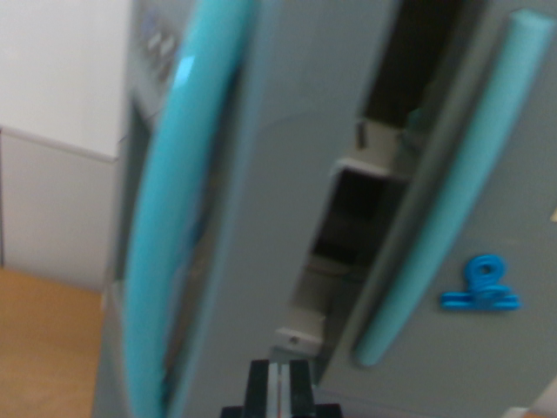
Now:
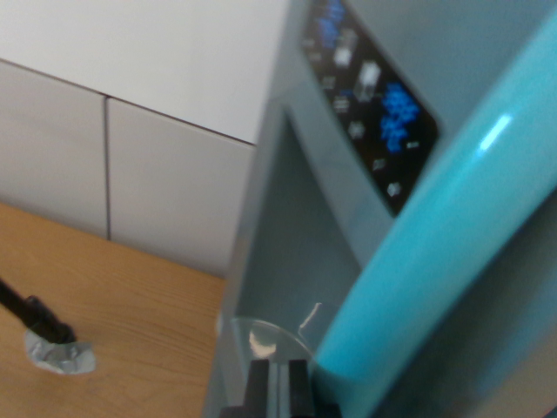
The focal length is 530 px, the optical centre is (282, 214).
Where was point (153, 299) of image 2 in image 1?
[46, 316]
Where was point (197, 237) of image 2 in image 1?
[90, 258]
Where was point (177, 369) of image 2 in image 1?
[70, 376]
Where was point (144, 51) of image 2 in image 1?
[31, 86]
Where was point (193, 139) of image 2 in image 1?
[80, 163]
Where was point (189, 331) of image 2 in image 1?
[82, 343]
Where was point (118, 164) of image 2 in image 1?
[10, 191]
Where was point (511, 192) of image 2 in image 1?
[207, 74]
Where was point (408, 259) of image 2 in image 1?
[167, 122]
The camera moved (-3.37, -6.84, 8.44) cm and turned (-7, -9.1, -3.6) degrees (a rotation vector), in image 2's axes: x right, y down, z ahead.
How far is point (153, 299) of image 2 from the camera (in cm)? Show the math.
In image 1: (46, 316)
Lens distortion: small
Without the rotation = (46, 316) rotated by (7, 9.1, 3.6) degrees = (140, 235)
Parallax in y = 235 − 299 = -64 px
Pixels from centre = 235 − 214 = 21 px
Depth = (focal length × move down − pixels from centre × move ahead) ÷ parallax = (530 × (-6.84) − 21 × 8.44) ÷ (-64) = (-3625.2 − 177.24) ÷ (-64) = -3802.44 ÷ (-64) = 59.4 cm
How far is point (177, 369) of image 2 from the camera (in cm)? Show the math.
In image 1: (70, 376)
Lens distortion: small
Without the rotation = (70, 376) rotated by (7, 9.1, 3.6) degrees = (160, 291)
Parallax in y = 291 − 369 = -78 px
Pixels from centre = 291 − 214 = 77 px
Depth = (focal length × move down − pixels from centre × move ahead) ÷ parallax = (530 × (-6.84) − 77 × 8.44) ÷ (-78) = (-3625.2 − 649.88) ÷ (-78) = -4275.08 ÷ (-78) = 54.8 cm
